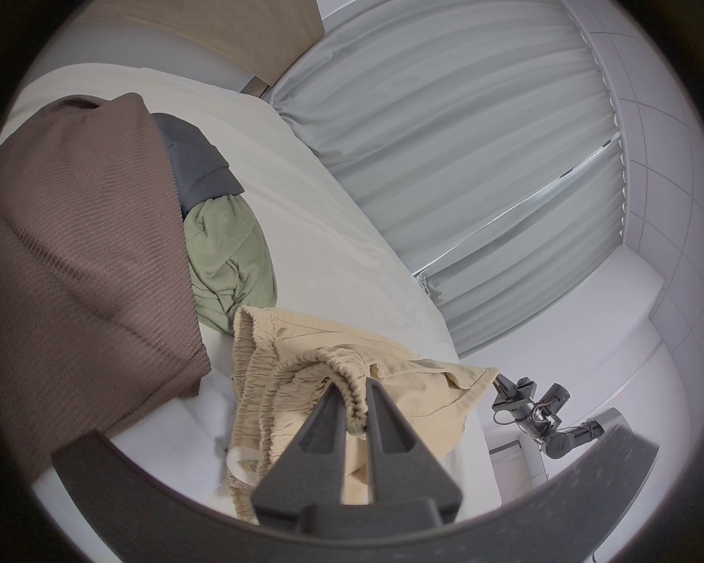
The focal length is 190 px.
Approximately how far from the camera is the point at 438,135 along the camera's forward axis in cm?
79.6

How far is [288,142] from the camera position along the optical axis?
58.3 cm

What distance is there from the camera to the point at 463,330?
169.3cm

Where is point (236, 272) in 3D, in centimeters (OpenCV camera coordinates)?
(-9.5, -0.7, 14.2)

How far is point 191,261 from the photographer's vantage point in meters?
0.116

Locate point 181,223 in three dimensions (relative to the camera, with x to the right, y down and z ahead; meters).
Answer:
(-0.123, -0.042, 0.105)

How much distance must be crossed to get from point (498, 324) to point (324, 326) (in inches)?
83.04

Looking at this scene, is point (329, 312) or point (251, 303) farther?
point (329, 312)

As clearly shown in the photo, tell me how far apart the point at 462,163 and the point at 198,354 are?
1269 millimetres

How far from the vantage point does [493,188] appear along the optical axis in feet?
3.054

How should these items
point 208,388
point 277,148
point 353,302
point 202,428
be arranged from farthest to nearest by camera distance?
point 277,148
point 353,302
point 208,388
point 202,428

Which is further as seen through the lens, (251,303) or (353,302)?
(353,302)

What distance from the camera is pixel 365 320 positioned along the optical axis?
0.350 meters

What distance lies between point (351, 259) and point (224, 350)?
36.3 centimetres

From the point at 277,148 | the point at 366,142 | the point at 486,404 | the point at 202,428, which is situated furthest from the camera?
the point at 486,404

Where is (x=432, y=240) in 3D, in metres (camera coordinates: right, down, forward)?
(0.529, -0.270, 1.183)

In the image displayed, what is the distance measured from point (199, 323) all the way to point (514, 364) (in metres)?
2.424

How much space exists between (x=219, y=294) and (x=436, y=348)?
784 mm

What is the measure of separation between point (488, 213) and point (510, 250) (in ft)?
1.216

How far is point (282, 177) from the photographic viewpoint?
374 mm

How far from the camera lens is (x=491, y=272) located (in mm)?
1282

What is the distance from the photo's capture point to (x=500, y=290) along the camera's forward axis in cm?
140.5

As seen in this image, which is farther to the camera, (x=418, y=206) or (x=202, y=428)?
(x=418, y=206)
